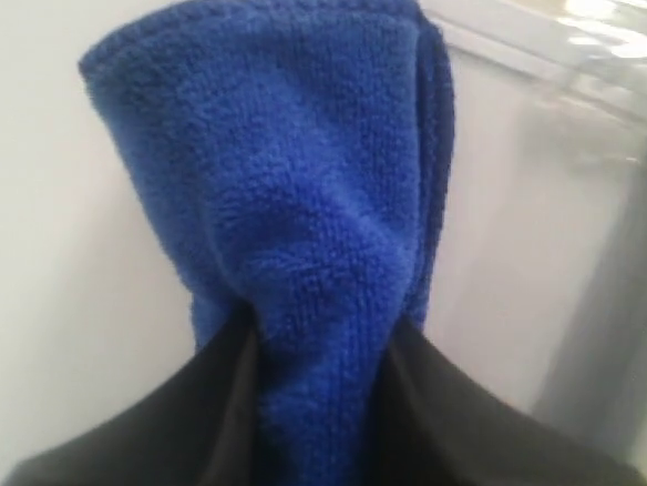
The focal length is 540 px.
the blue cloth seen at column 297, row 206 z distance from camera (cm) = 9.4
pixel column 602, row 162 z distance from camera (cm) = 12.8
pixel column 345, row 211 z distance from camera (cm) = 9.7
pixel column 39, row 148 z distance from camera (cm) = 14.7
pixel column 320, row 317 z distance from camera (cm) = 9.7
